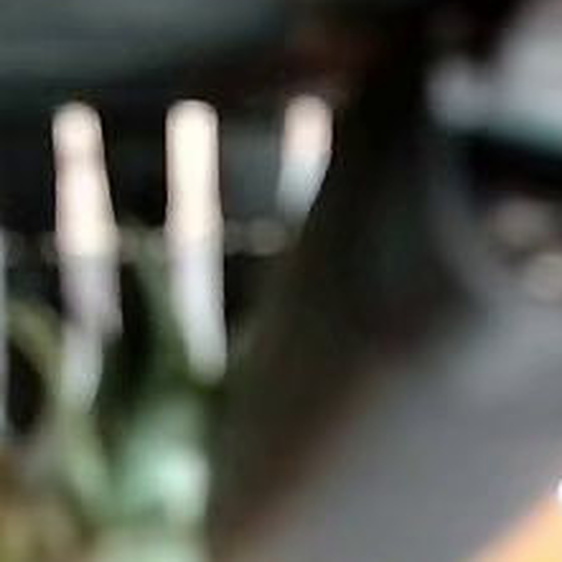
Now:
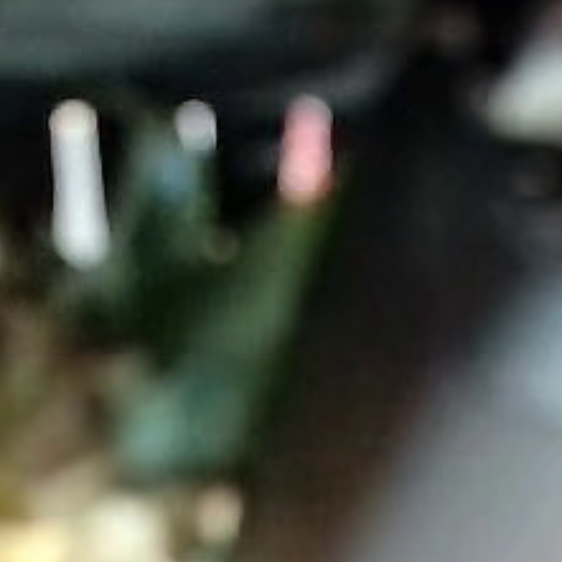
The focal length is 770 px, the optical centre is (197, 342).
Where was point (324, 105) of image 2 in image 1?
on the gripper
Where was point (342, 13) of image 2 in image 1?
on the gripper
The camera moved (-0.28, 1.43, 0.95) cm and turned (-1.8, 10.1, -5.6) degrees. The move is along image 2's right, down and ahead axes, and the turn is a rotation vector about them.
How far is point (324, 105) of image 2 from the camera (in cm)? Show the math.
Match in image 1: it moves with the camera, so can't triangulate
Depth by eye ≈ 8.0 cm
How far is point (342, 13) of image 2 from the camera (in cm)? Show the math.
Match in image 1: it moves with the camera, so can't triangulate
Depth by eye ≈ 6.4 cm
